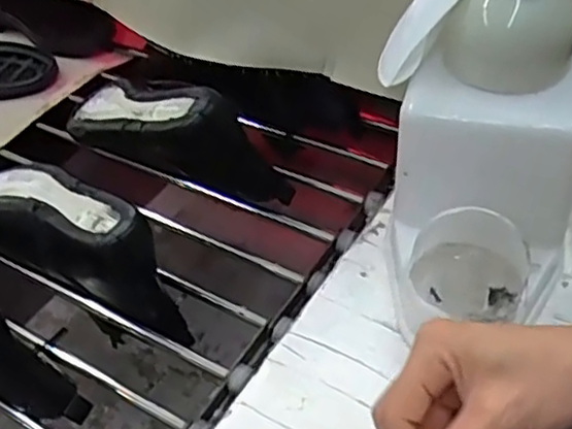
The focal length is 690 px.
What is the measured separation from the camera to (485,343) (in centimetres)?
32.2

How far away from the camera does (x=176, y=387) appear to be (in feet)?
2.451

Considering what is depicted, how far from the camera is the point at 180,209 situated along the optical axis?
0.945 metres

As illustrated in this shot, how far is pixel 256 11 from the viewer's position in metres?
0.750

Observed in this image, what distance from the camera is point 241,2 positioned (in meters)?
0.749

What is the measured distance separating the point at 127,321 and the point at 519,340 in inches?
15.59

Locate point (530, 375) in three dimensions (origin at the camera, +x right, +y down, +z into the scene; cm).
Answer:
(10.6, 7.0, 30.5)

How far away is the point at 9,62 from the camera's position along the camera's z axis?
3.005 feet

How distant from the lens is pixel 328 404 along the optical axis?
0.516 meters

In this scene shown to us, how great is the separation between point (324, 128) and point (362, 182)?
0.073m

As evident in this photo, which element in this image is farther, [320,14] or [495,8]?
[320,14]

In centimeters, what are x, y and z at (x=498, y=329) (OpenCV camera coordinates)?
(9.9, 5.4, 32.8)

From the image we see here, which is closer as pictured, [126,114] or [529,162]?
[529,162]

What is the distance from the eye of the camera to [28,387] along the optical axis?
1.741ft

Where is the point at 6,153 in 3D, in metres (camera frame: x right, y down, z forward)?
(-0.332, -0.073, 0.805)

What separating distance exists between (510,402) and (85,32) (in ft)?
2.759

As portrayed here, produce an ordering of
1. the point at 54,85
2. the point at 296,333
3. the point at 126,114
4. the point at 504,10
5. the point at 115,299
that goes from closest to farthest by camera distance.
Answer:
the point at 504,10, the point at 296,333, the point at 115,299, the point at 126,114, the point at 54,85

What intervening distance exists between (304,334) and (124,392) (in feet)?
0.525

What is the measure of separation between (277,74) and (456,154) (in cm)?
27.4

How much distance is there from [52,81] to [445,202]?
22.89 inches

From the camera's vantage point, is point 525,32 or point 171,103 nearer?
point 525,32

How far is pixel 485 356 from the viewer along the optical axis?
1.042ft

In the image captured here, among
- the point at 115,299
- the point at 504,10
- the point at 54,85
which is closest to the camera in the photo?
the point at 504,10
